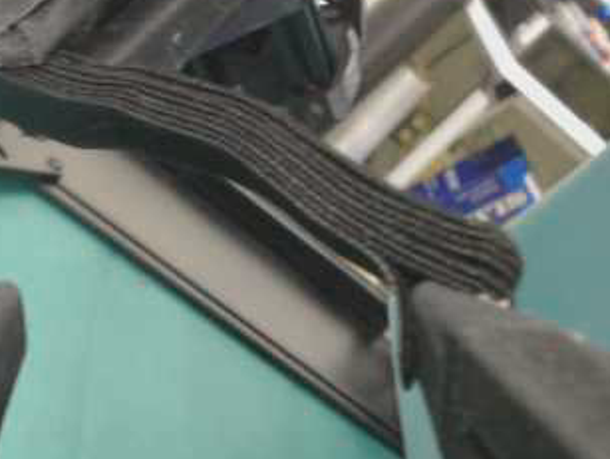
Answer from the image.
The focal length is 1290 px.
> Find which of pixel (187, 322) and pixel (301, 267) lies farther from the camera.
Pixel (301, 267)
> I'm trying to figure out how much farther back pixel (422, 456) is than pixel (22, 398). Any idea (mm)?
225mm
> the camera and pixel (553, 390) less than 160mm apart? (yes/no)
Yes
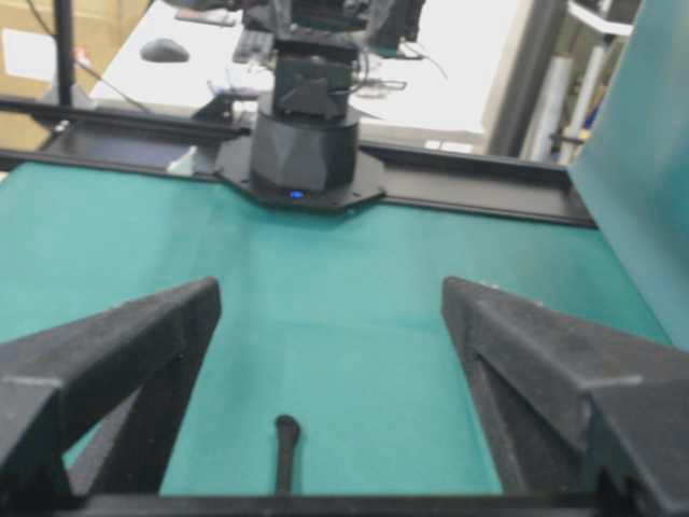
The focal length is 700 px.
> Find which of pixel (17, 224) and pixel (616, 276) lies farther from the camera.
Pixel (616, 276)
> I'm trying to figure out how much farther back pixel (154, 68) is than pixel (140, 302). Any idea (mm)?
1129mm
> the camera and pixel (145, 225) less than 2000mm apart? (yes/no)
Yes
